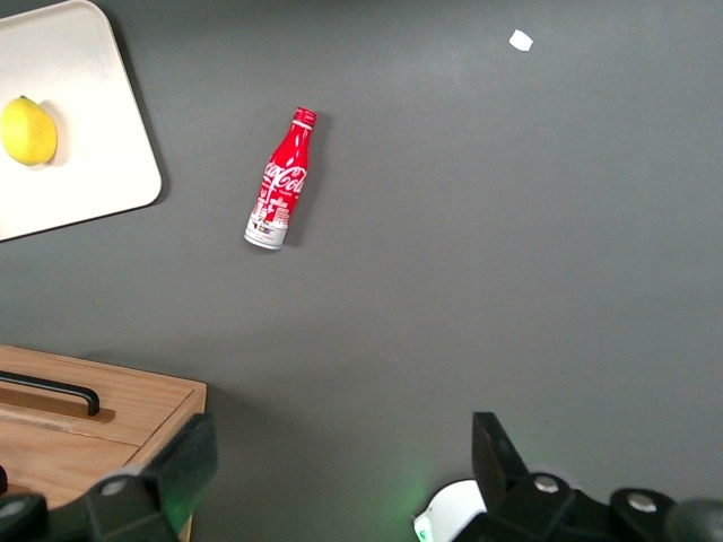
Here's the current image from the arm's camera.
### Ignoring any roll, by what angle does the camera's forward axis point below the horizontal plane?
78°

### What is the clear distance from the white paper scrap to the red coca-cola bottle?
27.1 cm

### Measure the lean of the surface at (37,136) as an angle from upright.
20°

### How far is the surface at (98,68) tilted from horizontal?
1°

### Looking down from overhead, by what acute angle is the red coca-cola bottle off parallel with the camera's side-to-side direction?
68°

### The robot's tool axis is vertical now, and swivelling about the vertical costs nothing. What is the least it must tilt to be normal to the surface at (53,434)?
84°

